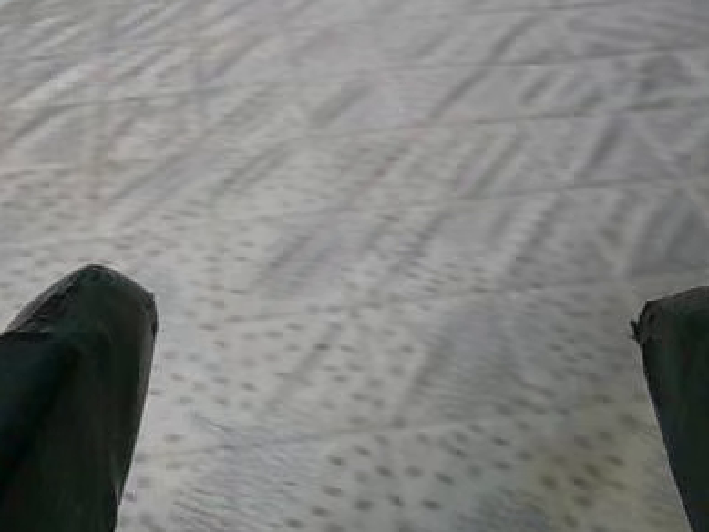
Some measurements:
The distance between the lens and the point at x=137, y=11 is 0.85 metres.
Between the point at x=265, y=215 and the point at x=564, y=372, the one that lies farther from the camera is the point at x=265, y=215.
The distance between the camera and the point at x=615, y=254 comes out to 0.57 metres.
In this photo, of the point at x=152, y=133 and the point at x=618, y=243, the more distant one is the point at x=152, y=133.
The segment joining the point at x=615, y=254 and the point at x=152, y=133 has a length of 0.42 metres.
